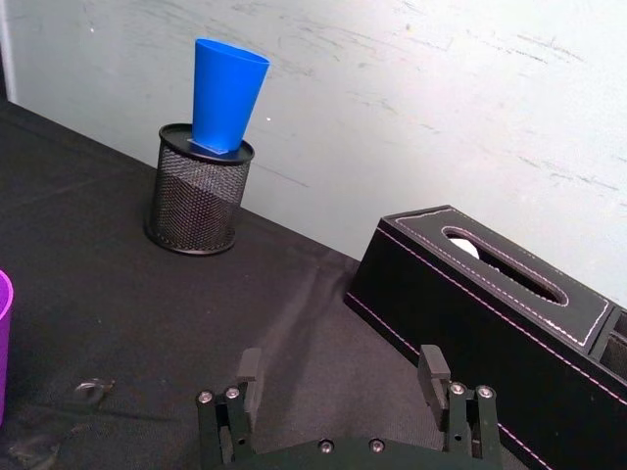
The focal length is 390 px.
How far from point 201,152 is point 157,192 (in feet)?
0.206

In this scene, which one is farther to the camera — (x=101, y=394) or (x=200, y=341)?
(x=200, y=341)

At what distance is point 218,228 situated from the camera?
14.01 inches

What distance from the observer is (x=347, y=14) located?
0.581 meters

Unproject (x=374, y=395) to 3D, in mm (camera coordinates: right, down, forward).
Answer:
(45, 117, 282)

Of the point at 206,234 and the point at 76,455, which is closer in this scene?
the point at 76,455

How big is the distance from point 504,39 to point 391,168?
238mm

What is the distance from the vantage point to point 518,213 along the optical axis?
23.67 inches

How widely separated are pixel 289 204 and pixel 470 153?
32.9 centimetres

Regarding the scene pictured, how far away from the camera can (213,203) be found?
33.6 centimetres

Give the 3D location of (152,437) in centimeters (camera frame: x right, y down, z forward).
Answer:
(-8.8, 11.0, 20.9)

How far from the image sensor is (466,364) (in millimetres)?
288

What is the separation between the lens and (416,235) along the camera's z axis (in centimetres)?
31.3

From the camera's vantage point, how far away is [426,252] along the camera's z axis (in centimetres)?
29.6

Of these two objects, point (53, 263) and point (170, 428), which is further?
point (53, 263)

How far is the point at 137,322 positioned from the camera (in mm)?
272

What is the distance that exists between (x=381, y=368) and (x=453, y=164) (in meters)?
0.409

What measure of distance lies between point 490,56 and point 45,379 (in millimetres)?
613

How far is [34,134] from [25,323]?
0.320 m

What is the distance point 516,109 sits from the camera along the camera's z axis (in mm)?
550

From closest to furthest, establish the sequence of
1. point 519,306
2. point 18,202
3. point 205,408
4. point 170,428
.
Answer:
1. point 205,408
2. point 170,428
3. point 519,306
4. point 18,202

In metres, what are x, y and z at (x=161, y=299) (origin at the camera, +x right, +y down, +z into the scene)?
(-0.117, 0.049, 0.298)

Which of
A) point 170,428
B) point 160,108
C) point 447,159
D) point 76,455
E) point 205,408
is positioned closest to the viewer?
point 205,408
